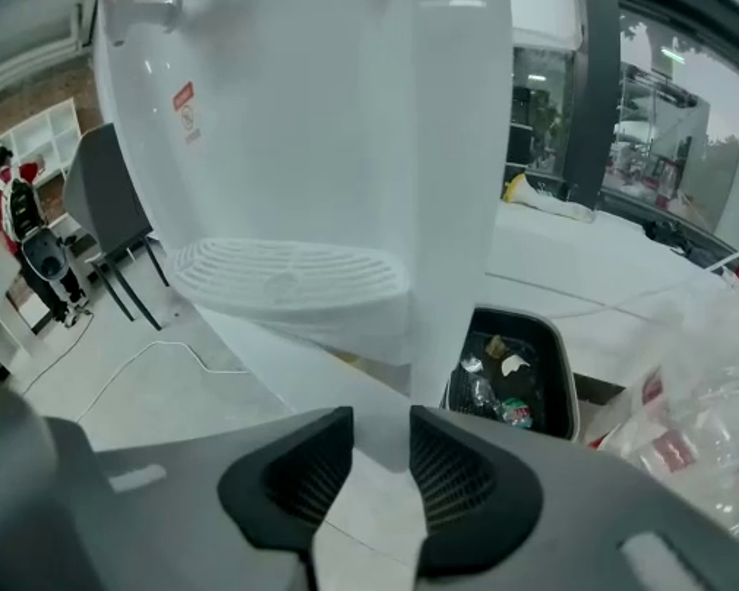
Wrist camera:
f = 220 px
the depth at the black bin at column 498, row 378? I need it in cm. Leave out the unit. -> 34.6
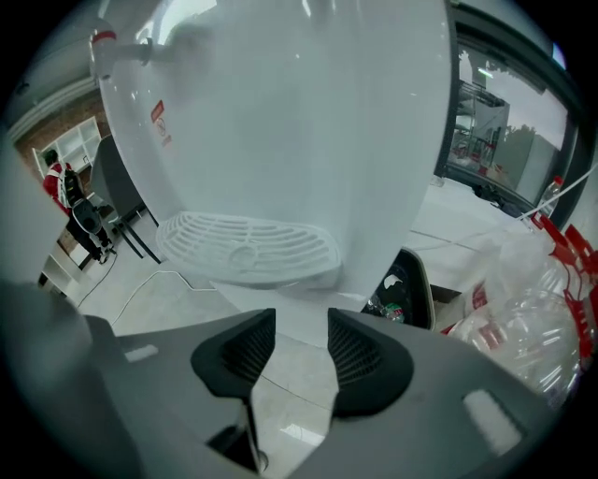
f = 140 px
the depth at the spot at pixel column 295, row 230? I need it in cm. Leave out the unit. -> 10.1
